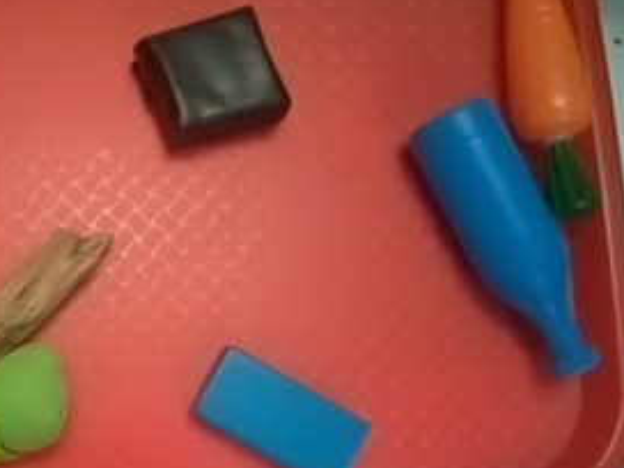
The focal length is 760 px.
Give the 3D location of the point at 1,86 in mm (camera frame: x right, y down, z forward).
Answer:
(-127, -64, 306)

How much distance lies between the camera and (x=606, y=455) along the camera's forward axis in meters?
0.322

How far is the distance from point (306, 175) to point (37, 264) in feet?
0.388

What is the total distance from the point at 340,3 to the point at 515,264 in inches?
5.27

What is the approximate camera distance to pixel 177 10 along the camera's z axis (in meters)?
0.334

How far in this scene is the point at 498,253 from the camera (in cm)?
32.3

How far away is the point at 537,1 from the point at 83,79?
0.191m

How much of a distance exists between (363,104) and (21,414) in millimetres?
193

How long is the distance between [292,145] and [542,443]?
16.2 cm

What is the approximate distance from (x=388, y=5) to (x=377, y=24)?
1.0 centimetres

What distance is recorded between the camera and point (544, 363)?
0.341 meters

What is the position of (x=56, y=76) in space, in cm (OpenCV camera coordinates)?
(-10.4, -6.8, 31.3)

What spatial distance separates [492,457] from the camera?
327 mm

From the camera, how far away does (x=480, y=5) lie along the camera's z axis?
1.210ft

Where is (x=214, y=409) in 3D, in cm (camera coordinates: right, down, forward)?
(-3.6, 6.7, 29.1)

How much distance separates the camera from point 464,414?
32.8 centimetres

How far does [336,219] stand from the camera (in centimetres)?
33.1

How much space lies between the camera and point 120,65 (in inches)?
12.66
